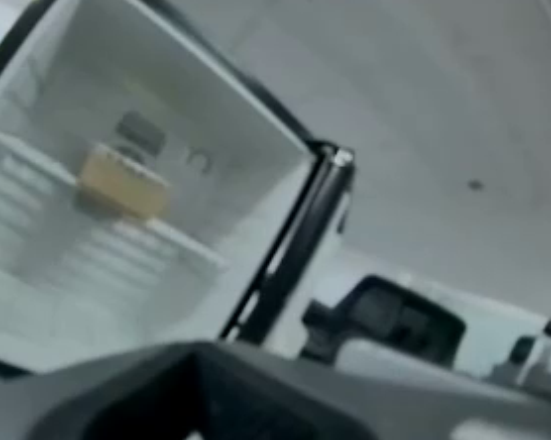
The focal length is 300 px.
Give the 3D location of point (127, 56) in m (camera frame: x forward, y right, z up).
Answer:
(0.319, -0.182, 0.214)

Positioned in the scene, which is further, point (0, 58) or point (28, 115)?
point (28, 115)

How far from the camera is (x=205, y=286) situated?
0.442 metres

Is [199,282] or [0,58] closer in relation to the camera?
[0,58]

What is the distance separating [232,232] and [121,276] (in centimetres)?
22.3

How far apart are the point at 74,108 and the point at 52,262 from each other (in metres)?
0.260

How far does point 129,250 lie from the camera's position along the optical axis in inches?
19.05

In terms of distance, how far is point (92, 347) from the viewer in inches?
13.87

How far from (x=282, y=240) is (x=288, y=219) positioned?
0.102 feet

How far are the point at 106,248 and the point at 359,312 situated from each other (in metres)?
0.622

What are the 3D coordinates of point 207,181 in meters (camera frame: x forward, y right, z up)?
(0.553, -0.128, 0.073)

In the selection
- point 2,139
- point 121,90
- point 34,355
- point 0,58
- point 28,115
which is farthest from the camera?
point 121,90

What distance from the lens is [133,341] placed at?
0.443 meters

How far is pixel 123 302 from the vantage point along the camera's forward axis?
49.6 cm

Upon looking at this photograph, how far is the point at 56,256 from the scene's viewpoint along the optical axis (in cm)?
40.1

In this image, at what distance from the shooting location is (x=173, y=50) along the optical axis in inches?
11.43

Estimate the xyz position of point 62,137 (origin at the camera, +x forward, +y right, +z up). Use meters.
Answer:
(0.369, -0.321, 0.126)

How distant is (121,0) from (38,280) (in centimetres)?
44.0

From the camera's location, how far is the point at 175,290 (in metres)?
0.481

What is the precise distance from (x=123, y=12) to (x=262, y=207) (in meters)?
0.314

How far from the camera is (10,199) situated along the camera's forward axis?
335mm

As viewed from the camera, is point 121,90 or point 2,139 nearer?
point 2,139

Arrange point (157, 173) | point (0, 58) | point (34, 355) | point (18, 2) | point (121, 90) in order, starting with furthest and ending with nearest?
point (18, 2)
point (157, 173)
point (121, 90)
point (34, 355)
point (0, 58)
